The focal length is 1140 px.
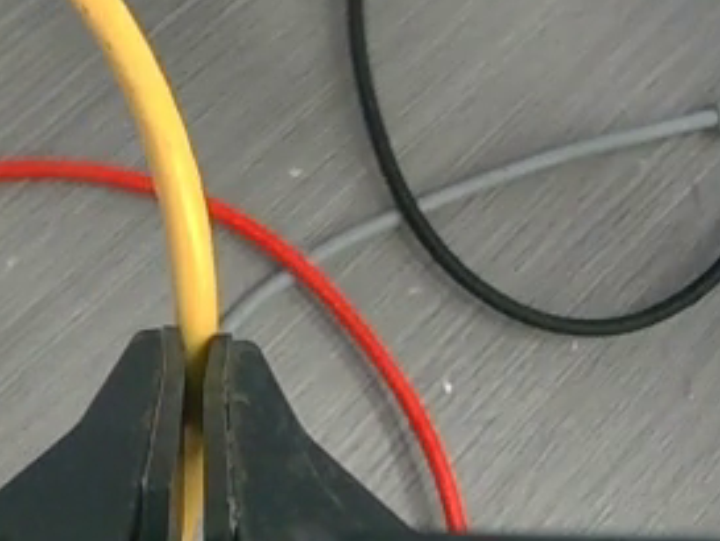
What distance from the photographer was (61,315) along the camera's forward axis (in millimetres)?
346

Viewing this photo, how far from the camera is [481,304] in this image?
1.294ft

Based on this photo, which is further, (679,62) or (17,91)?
(679,62)

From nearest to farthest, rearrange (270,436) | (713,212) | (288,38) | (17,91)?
(270,436) → (17,91) → (288,38) → (713,212)

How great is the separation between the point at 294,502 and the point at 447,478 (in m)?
0.277

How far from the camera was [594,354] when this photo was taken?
1.325ft

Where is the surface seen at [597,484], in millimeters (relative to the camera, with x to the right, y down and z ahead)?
(76, 70, 391)

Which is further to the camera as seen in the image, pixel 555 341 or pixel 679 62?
pixel 679 62

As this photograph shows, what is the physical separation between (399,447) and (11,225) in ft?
0.466

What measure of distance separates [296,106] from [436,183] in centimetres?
5.5

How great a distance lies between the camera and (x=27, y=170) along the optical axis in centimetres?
35.0

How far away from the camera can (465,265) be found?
39.6 cm

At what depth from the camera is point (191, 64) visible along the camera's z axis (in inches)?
15.04

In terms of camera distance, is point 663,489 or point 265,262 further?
point 663,489

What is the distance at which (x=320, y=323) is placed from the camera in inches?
14.69

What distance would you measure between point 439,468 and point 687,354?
0.108 metres

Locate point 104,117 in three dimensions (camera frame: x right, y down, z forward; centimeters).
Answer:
(-8.5, -5.0, 36.7)

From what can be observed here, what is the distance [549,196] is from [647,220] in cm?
3.8

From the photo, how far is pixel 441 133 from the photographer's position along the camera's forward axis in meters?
0.406

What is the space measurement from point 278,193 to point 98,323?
2.95 inches

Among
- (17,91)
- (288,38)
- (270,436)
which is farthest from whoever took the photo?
(288,38)

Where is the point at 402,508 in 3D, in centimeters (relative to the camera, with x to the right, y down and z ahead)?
(1.2, 7.4, 36.7)

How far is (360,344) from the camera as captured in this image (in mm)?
369
